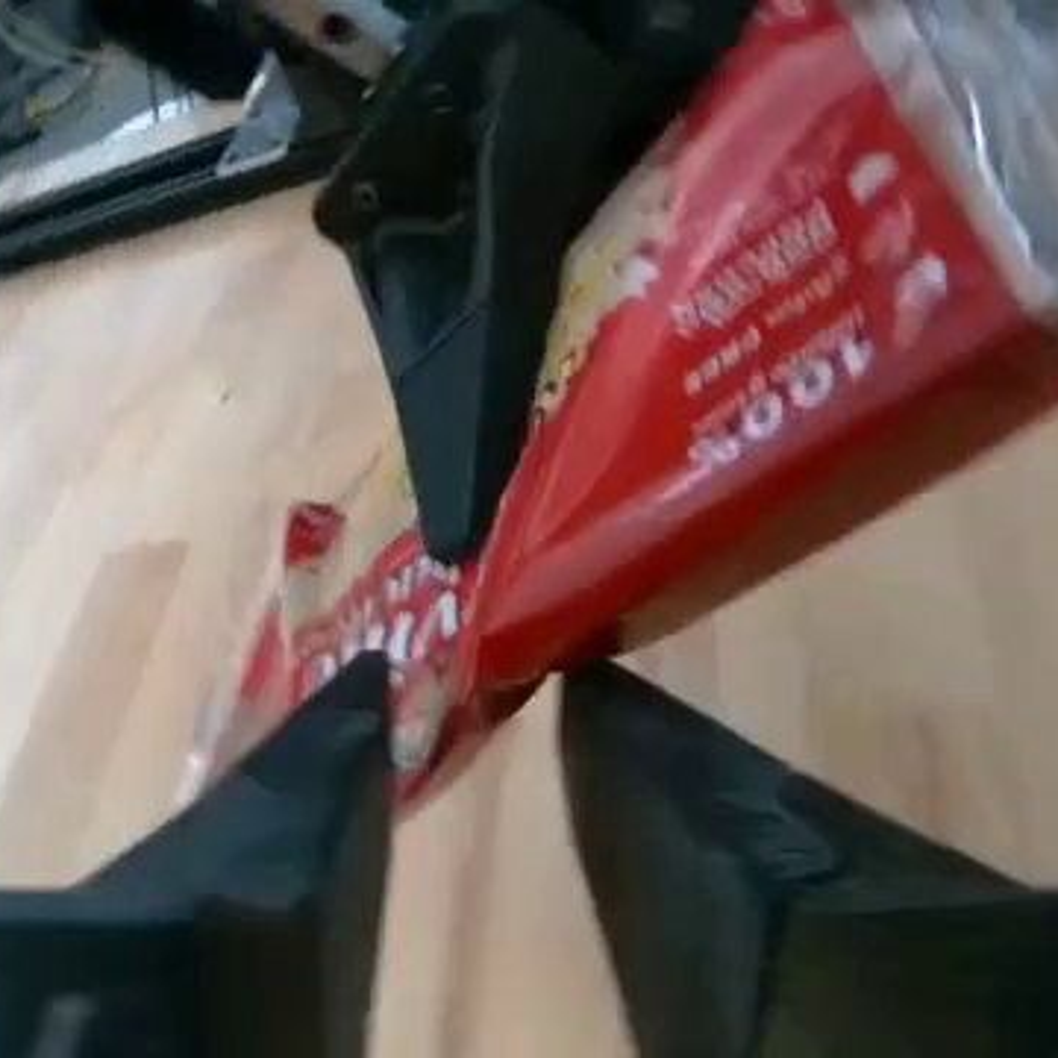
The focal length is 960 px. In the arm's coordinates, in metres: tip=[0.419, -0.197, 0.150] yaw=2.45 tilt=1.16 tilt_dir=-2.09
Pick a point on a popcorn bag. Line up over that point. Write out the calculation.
Popcorn bag: pixel (927, 186)
Where the gripper would land: (477, 704)
Error right in the image ~ 0.053 m
Error up in the image ~ 0.013 m
Image right, in the arm's axes = (cos(yaw), sin(yaw)) = (cos(2.45), sin(2.45)) = (-0.770, 0.638)
Image up, in the arm's axes = (-sin(yaw), cos(yaw)) = (-0.638, -0.770)
Move = error right * image right + error up * image up = 0.053 * (-0.770, 0.638) + 0.013 * (-0.638, -0.770) = (-0.049, 0.024) m
Target = tip + move = (0.419, -0.197) + (-0.049, 0.024) = (0.370, -0.173) m
Distance to move = sqrt((-0.049)**2 + 0.024**2) = 0.055 m
Lined up already (within 0.02 m)? 0.055 >= 0.02, so no
